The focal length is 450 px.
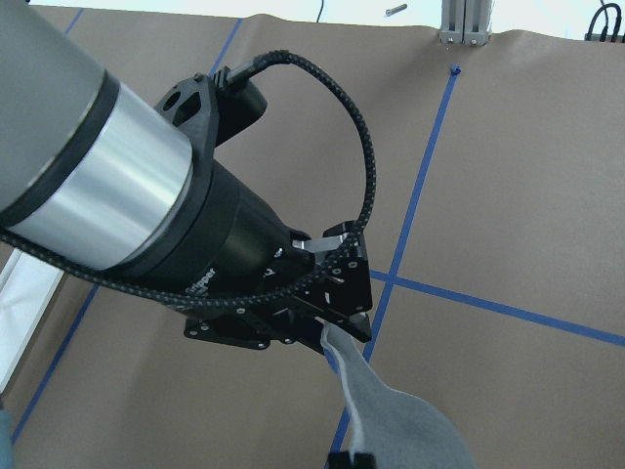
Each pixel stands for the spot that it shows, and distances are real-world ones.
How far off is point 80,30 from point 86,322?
2.099 ft

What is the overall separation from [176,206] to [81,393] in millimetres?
514

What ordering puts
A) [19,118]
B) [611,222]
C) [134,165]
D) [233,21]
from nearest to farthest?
[19,118] → [134,165] → [611,222] → [233,21]

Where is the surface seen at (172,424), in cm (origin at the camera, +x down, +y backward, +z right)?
(22.9, -54.0, -16.9)

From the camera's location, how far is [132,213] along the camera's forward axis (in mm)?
182

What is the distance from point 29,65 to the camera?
149 mm

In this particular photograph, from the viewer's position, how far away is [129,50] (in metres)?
0.86

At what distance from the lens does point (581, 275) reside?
495mm

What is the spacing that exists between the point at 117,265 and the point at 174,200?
0.123ft

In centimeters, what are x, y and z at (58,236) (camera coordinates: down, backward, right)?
(0.2, -17.8, -10.1)

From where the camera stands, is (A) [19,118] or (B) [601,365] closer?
(A) [19,118]

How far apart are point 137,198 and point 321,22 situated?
677mm

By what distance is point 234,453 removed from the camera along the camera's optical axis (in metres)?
0.51

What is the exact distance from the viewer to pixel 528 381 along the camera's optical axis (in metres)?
0.47

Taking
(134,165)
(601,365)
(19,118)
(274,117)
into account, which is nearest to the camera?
(19,118)

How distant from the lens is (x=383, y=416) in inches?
8.48

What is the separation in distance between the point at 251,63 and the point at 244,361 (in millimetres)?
408

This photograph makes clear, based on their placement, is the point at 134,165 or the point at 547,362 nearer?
the point at 134,165

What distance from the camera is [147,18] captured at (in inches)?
34.91

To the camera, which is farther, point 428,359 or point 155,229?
point 428,359

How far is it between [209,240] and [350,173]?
17.30 inches

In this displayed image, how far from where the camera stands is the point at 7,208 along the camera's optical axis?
0.16 metres

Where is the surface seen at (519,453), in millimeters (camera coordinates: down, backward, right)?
(216, -441, 201)
